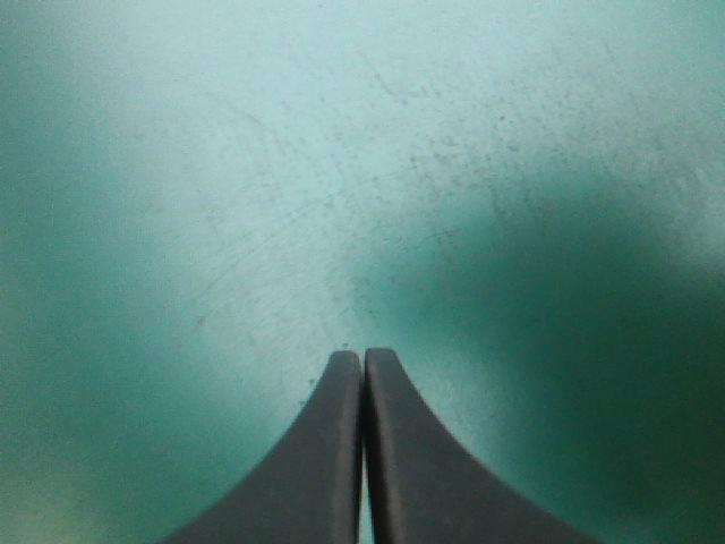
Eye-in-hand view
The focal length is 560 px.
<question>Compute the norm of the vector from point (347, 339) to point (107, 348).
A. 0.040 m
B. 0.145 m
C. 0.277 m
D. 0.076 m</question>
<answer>B</answer>
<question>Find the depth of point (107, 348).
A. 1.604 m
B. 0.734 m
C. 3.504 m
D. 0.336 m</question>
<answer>D</answer>
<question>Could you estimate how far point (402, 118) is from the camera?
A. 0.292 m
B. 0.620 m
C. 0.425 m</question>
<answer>C</answer>
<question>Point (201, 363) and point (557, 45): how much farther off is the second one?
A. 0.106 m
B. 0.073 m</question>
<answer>A</answer>
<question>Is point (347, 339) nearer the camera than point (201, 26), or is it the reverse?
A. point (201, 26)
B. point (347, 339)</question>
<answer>B</answer>
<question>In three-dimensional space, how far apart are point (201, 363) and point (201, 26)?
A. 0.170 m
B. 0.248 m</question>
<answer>B</answer>
